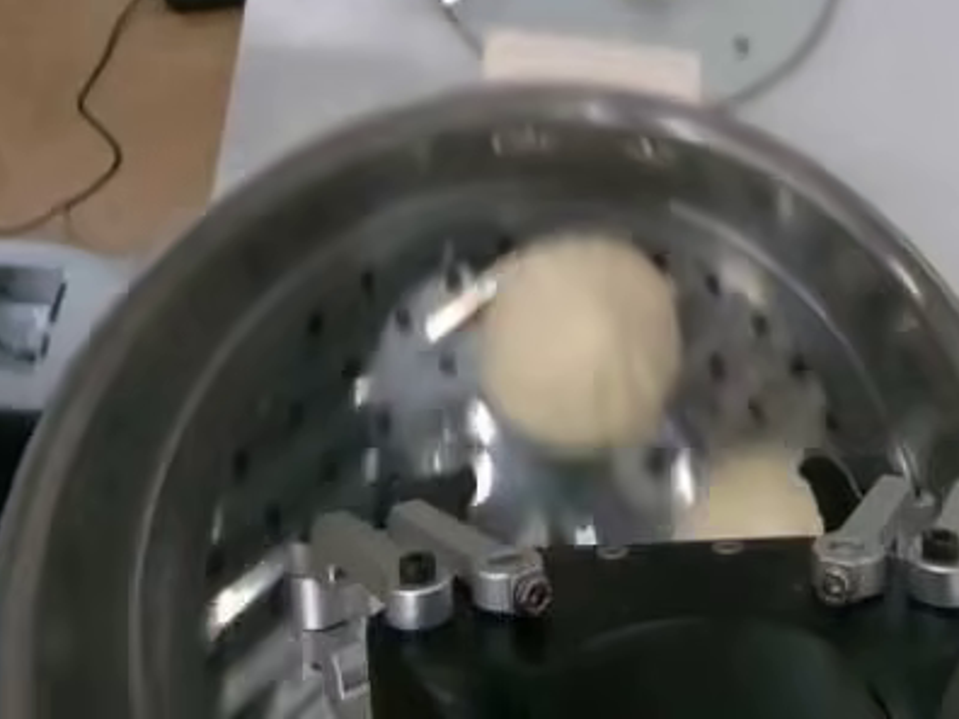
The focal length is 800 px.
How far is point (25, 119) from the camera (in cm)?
121.4
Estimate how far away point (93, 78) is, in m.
1.239
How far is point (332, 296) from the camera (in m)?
0.302
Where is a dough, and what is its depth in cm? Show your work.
Pixel: (580, 328)
Opposite edges: (581, 236), (581, 453)
Span in the image = 453 − 236 = 217 px
True span ≈ 7.9 cm
Depth = focal length × true span ÷ span in the image = 800 × 7.9 ÷ 217 = 29.1 cm
